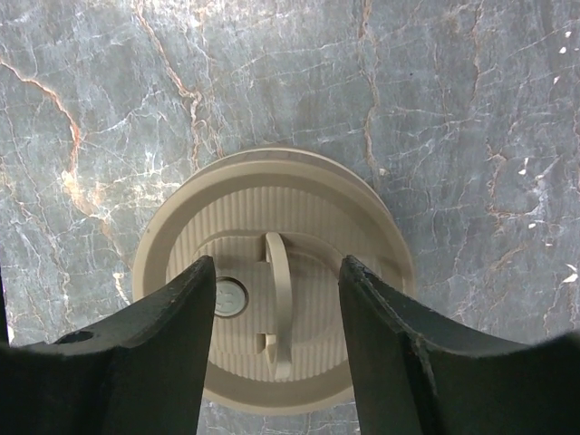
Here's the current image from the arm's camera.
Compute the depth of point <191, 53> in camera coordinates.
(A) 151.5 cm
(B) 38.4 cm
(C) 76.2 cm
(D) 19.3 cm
D

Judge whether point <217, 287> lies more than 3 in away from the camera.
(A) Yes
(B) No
A

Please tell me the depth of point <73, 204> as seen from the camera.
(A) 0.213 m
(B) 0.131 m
A

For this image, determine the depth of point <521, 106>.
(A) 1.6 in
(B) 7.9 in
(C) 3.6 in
B

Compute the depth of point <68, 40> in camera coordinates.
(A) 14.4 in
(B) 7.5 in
B

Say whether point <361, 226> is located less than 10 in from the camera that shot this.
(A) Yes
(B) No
A

